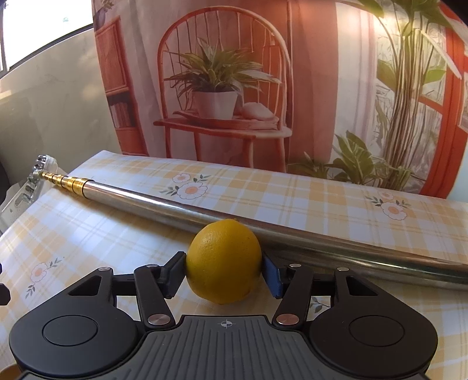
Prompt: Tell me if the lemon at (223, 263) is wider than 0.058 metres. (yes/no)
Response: no

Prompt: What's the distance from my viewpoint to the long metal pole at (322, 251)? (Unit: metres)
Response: around 0.159 metres

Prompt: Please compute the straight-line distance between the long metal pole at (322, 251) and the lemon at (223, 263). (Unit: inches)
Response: around 3.5 inches

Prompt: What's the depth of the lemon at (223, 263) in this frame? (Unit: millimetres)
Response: around 117 millimetres

